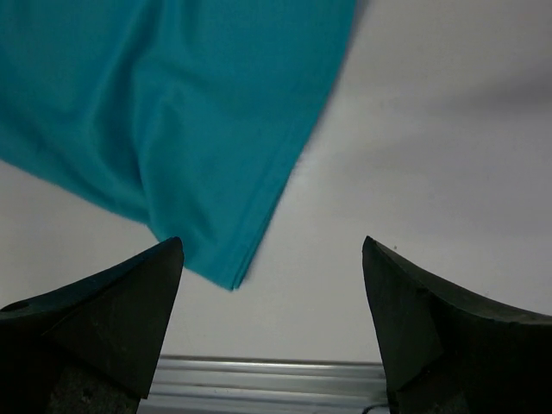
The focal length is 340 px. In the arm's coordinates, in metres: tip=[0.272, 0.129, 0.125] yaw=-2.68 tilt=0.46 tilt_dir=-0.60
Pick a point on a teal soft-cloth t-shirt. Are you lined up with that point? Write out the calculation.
Teal soft-cloth t-shirt: at (171, 111)
Spot straight below the gripper: (314, 159)
Error right in the image: about -0.108 m
Error up in the image: about 0.032 m
Image right, in the arm's axes = (cos(yaw), sin(yaw)) = (cos(-2.68), sin(-2.68)) = (-0.895, -0.445)
Image up, in the arm's axes = (-sin(yaw), cos(yaw)) = (0.445, -0.895)
Move = error right * image right + error up * image up = -0.108 * (-0.895, -0.445) + 0.032 * (0.445, -0.895) = (0.111, 0.019) m
Goal = tip + move = (0.272, 0.129) + (0.111, 0.019) = (0.383, 0.148) m
Length of the move = sqrt(0.111^2 + 0.019^2) = 0.113 m
Lined up (within 0.02 m)? 0.113 >= 0.02, so no
